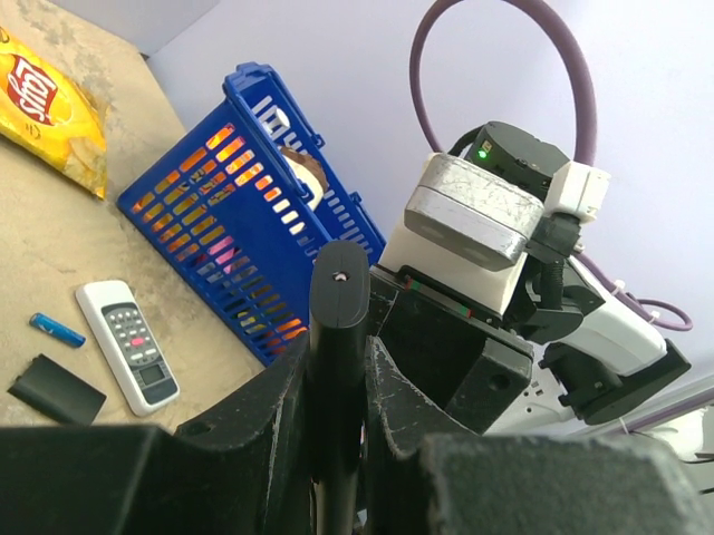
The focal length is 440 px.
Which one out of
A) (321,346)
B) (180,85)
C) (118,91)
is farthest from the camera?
(180,85)

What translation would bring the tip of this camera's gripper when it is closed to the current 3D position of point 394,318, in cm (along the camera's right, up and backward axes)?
(2.1, 0.4, -4.1)

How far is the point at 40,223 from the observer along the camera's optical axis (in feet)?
1.319

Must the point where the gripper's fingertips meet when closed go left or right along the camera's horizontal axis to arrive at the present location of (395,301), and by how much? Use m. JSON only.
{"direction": "right", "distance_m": 0.022}

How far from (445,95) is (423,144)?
0.297 feet

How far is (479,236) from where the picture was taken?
0.144 metres

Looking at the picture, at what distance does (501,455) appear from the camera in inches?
1.27

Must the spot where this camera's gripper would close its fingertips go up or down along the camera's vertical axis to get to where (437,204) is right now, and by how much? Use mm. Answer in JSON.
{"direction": "up", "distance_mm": 47}

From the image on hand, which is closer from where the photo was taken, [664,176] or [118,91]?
[118,91]

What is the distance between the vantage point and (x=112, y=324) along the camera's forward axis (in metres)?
0.397

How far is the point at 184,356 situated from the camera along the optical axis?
48.8cm

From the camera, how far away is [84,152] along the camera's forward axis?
0.465 metres

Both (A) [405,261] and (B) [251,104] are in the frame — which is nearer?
(A) [405,261]

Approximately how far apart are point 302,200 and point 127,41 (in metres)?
0.544

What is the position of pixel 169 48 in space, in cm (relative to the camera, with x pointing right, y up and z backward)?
(-37.0, 42.3, -81.7)

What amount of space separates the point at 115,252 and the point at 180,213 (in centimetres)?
8.2

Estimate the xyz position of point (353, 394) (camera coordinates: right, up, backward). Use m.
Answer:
(-0.003, -0.030, -0.106)

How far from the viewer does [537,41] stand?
0.717 metres

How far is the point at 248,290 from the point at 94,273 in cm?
17.8

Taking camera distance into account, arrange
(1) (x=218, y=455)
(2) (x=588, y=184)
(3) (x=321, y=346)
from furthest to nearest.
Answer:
(2) (x=588, y=184)
(3) (x=321, y=346)
(1) (x=218, y=455)

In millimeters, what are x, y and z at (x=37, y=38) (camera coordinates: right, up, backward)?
(-406, 289, -535)

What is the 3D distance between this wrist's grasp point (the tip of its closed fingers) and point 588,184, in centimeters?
10.6

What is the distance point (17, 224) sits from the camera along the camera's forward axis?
378 mm

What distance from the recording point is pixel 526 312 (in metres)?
0.277

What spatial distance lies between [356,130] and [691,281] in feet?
2.101

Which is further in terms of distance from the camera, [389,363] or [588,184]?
[588,184]

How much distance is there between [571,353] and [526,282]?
0.859ft
